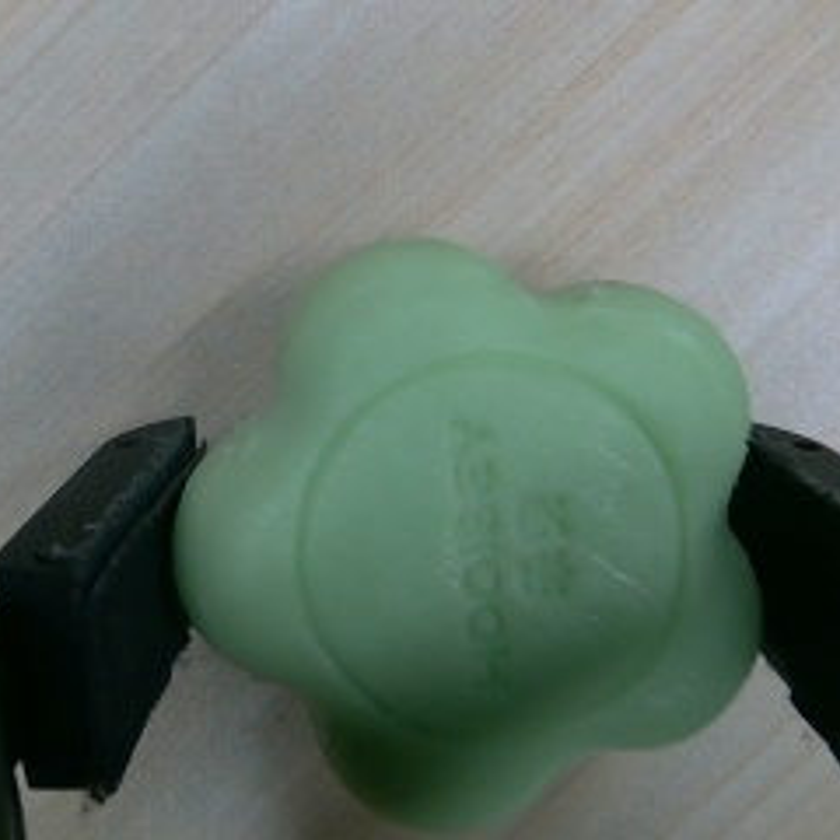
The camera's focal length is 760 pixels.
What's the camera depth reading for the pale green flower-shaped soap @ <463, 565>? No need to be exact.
70 mm
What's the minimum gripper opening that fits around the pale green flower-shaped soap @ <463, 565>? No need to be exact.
54 mm
